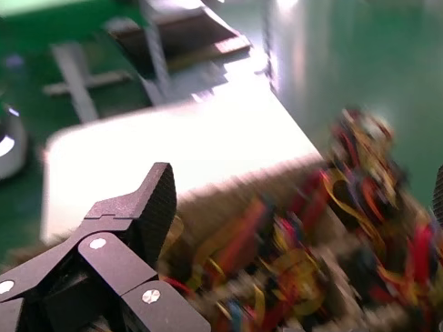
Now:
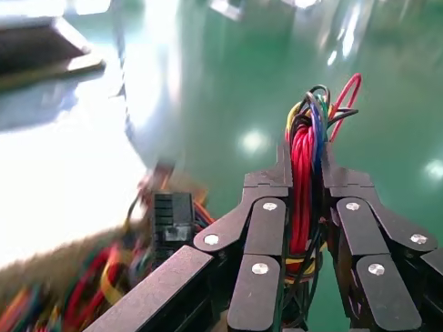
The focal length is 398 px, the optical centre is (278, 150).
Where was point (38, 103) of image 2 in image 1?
[200, 80]
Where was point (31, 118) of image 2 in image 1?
[195, 94]
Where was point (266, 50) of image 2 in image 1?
[397, 25]
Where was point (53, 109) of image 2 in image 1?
[211, 86]
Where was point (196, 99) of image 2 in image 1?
[329, 76]
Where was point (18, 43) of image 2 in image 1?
[181, 30]
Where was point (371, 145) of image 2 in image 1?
out of view
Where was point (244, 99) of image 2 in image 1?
[375, 75]
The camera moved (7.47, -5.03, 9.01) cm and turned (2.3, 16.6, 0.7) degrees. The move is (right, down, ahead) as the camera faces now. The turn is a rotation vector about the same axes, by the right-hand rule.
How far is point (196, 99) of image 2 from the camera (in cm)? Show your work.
Same point in image 1: (329, 76)
Lens distortion: small
Corrected for the turn = (329, 76) rotated by (-2.3, -16.6, -0.7) degrees = (212, 92)
Disparity in x = 212 − 196 = 16 px
Pixels from centre = 212 − 278 = -66 px
Depth = (focal length × move right − pixels from centre × move ahead) / disparity = (398 × 7.47 − (-66) × 9.01) / 16 = (2973.06 − (-594.66)) / 16 = 3567.72 / 16 = 223.0 cm
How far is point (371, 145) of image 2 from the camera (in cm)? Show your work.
Same point in image 1: out of view, so can't triangulate
Depth by eye ≈ 212.3 cm
